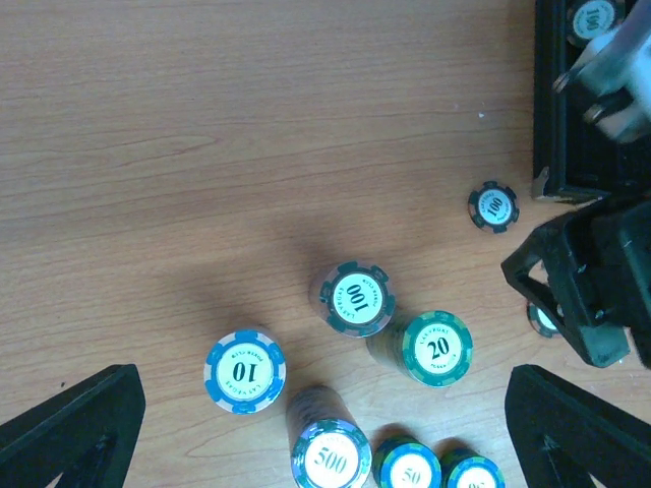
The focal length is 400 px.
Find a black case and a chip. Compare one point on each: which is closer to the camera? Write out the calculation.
Black case: at (591, 167), depth ≈ 29.6 cm
Chip: at (245, 368), depth ≈ 19.4 cm
Depths: 19.4 < 29.6
Answer: chip
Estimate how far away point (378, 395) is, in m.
0.267
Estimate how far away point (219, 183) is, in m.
0.273
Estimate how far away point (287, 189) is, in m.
0.278
